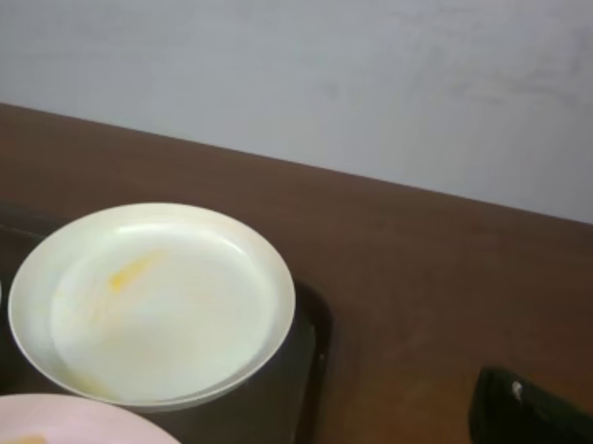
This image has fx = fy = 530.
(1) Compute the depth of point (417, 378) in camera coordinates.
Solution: 36.4cm
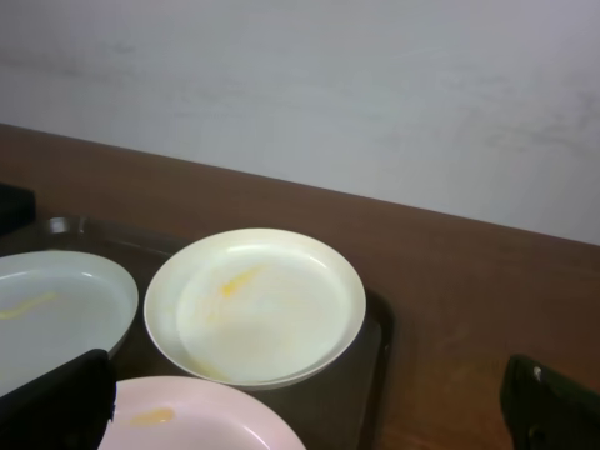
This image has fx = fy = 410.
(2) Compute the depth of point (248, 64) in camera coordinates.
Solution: 61.2cm
